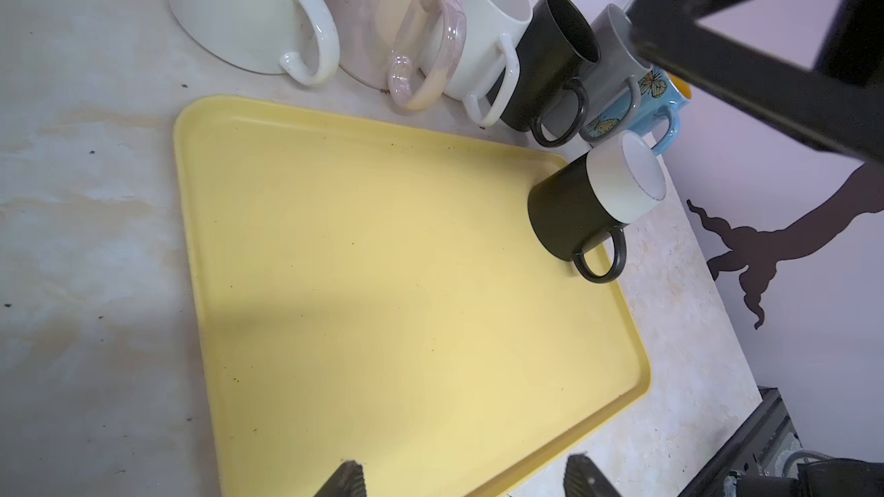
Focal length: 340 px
**Suppose the black mug at (556, 47) and the white mug at (253, 32) swapped positions. From the camera's view, which side of the black mug at (556, 47) would the white mug at (253, 32) sit on, right or left?**
right

**Which way, rightward or leftward in the camera's view, must the white mug at (253, 32) be slid to knock into the black mug at (556, 47)?**
rightward

**With depth measured from the camera, does `depth(the white mug at (253, 32)) > depth(the black mug at (556, 47))` hold?**
no

